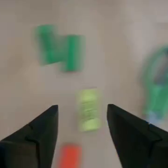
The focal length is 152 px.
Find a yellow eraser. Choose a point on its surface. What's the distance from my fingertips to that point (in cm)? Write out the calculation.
Where the fingertips would meet: pixel (82, 110), depth: about 10.9 cm
Yellow eraser: pixel (88, 110), depth: about 18.8 cm
Forward = object depth - fingertip depth = 18.8 - 10.9 = 7.9 cm
Right of the fingertips: about 1.5 cm
Down from the fingertips: about 1.4 cm
Total distance = sqrt(forward^2 + right^2 + down^2) = sqrt(7.9^2 + 1.5^2 + 1.4^2) = 8.2 cm
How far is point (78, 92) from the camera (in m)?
0.19
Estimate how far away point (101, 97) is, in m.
0.19
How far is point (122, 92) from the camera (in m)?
0.20
